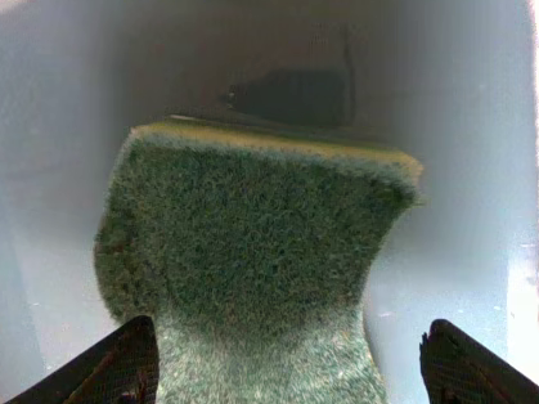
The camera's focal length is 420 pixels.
> In gripper coordinates, how is the green sponge offset from the fingertips? Round it.
Left 1 cm, up 2 cm, forward 0 cm
